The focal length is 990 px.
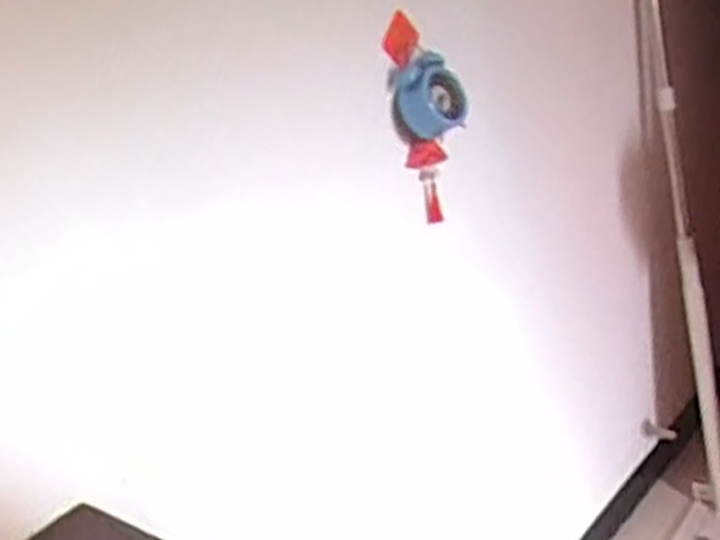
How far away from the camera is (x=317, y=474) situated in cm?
188.7

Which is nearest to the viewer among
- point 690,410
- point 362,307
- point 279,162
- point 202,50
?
point 202,50

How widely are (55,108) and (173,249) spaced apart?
285 millimetres

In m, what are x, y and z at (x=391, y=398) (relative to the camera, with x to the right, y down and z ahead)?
(0.055, 0.228, 1.740)

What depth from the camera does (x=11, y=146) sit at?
1.448m

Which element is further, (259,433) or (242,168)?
(259,433)

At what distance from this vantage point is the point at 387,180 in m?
1.306

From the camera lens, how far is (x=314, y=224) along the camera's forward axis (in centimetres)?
147.3

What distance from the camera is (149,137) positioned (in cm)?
139.6

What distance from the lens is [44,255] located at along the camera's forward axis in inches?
62.57

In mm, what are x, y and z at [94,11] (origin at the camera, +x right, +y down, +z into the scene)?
(-329, -321, 1233)

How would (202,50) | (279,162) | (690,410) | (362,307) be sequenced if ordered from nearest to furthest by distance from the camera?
1. (202,50)
2. (279,162)
3. (362,307)
4. (690,410)

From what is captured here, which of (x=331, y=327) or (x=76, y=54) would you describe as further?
(x=331, y=327)

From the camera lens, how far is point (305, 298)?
1.662 metres

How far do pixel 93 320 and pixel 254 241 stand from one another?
342mm

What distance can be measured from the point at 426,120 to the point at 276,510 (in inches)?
40.94

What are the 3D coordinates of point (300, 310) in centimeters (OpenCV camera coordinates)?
(-10.2, 6.9, 169.3)

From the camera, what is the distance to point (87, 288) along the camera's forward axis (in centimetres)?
161.7

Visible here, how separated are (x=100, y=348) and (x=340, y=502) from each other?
55.3cm

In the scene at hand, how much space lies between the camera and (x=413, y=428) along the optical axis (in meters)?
1.788

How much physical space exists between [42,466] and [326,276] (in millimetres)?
730

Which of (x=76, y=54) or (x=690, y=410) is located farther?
(x=690, y=410)

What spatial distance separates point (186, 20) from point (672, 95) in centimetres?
70.0
